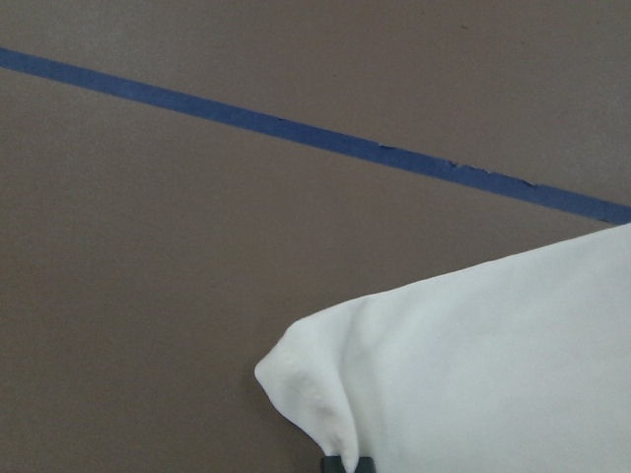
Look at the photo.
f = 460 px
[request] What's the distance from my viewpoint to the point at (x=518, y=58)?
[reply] About 8.6 in.
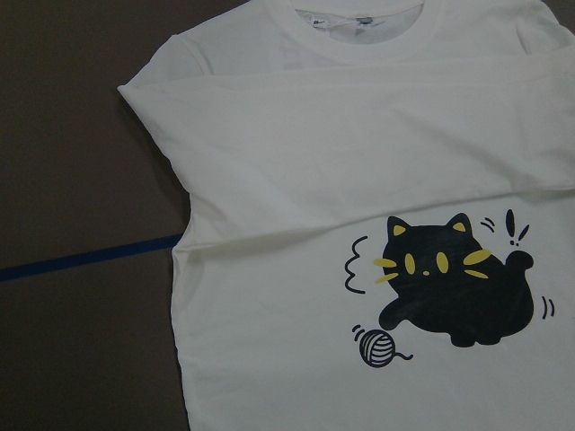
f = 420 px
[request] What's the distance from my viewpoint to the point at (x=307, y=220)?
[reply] About 14.8 in.
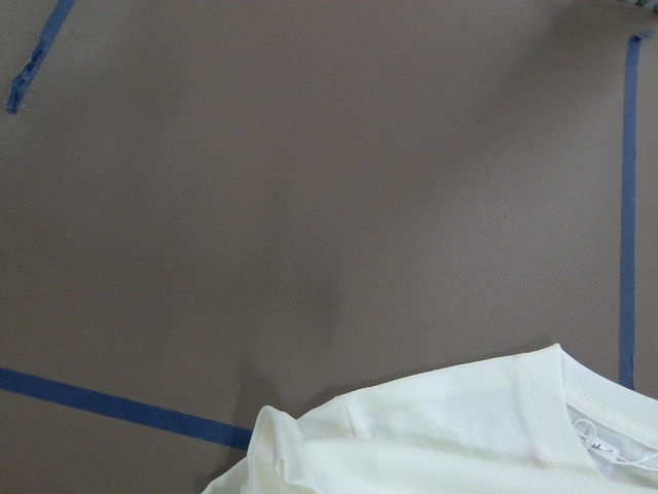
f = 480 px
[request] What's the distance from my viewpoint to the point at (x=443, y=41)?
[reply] About 13.6 in.
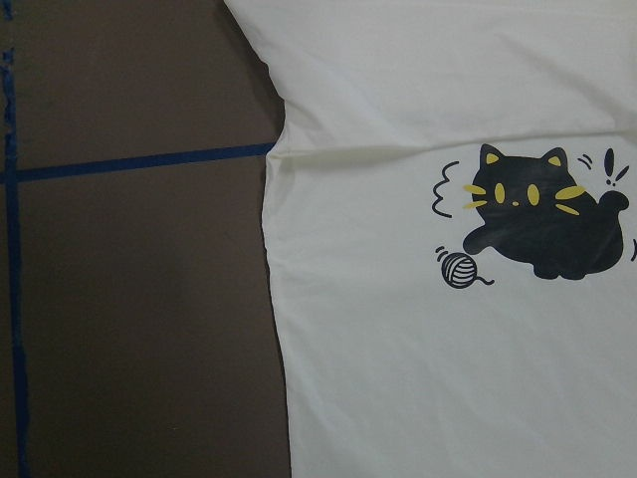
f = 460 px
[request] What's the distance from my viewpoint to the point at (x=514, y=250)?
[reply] About 16.0 in.
